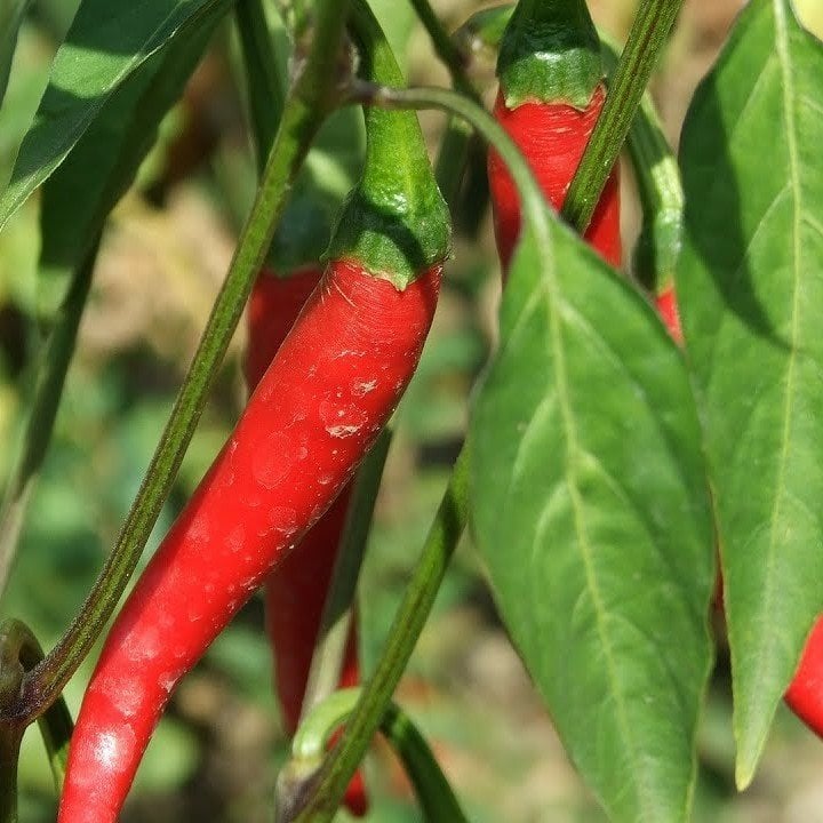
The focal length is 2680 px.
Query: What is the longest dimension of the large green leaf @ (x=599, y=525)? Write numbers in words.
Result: Seven centimetres
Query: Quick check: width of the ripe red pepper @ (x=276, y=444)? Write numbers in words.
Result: Two centimetres
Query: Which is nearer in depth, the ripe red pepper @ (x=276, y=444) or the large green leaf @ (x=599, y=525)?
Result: The large green leaf
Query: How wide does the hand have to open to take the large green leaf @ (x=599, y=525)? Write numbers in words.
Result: Three centimetres
